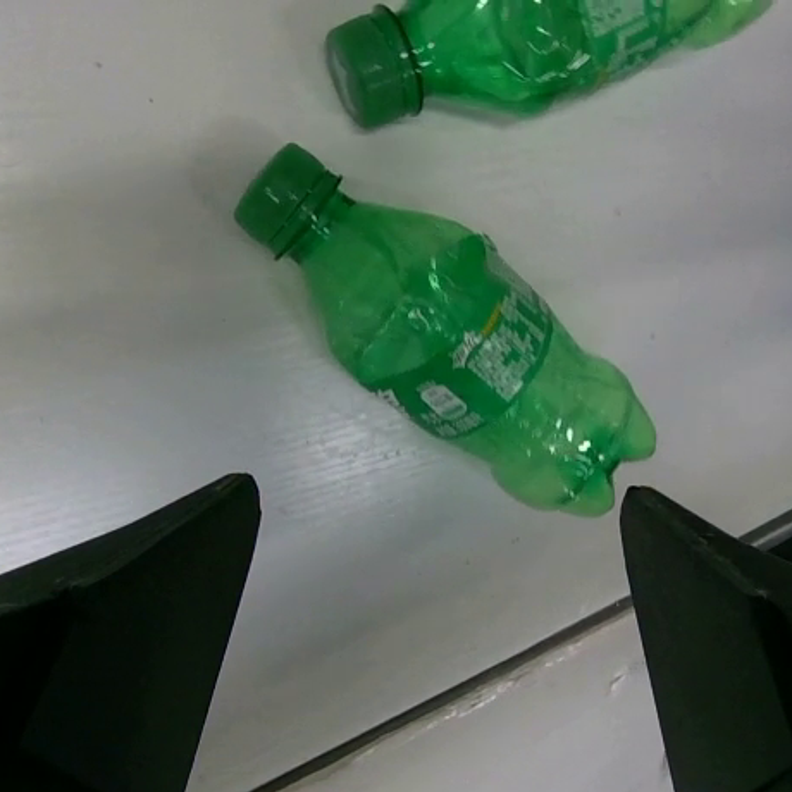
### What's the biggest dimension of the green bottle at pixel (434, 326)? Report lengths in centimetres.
15.5 cm

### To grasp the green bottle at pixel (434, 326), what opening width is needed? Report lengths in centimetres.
5.8 cm

